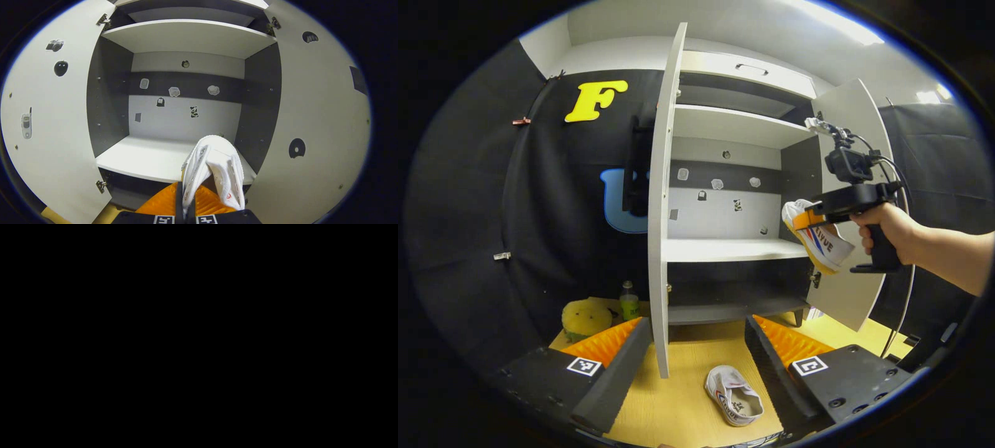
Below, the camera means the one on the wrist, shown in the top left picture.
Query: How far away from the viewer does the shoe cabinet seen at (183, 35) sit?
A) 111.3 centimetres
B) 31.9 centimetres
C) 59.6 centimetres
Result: B) 31.9 centimetres
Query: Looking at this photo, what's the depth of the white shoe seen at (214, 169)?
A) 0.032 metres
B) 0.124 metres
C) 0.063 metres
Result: B) 0.124 metres
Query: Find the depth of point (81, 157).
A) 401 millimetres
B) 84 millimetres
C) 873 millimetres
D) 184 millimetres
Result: D) 184 millimetres
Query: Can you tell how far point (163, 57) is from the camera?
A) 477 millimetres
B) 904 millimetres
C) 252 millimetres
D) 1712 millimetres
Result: A) 477 millimetres
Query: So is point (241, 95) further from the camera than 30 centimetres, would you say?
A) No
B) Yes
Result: B) Yes
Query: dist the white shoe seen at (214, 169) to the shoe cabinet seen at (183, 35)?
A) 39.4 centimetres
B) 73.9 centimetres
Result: A) 39.4 centimetres
